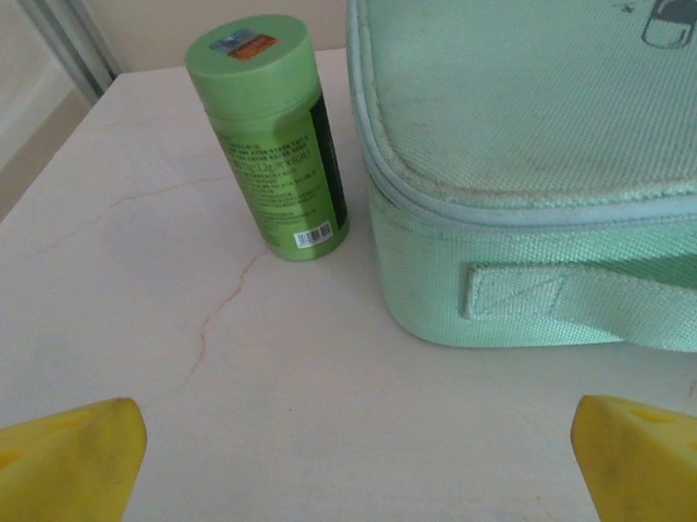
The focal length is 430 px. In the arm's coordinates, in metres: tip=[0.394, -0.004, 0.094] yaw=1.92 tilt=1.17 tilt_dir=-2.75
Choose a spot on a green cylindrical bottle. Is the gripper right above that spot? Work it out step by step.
Green cylindrical bottle: pixel (272, 136)
Where the gripper would land: (384, 501)
Error right in the picture ≈ -0.031 m
Error up in the picture ≈ 0.114 m
Picture right, in the arm's axes = (cos(yaw), sin(yaw)) = (cos(1.92), sin(1.92)) = (-0.342, 0.940)
Picture up, in the arm's axes = (-sin(yaw), cos(yaw)) = (-0.940, -0.342)
Move = error right × picture right + error up × picture up = -0.031 × (-0.342, 0.940) + 0.114 × (-0.940, -0.342) = (-0.097, -0.068) m
New position = tip + move = (0.394, -0.004) + (-0.097, -0.068) = (0.297, -0.072) m
Distance to move = √((-0.097)² + (-0.068)²) = 0.118 m
Lined up (within 0.02 m)? 0.118 ≥ 0.02, so no
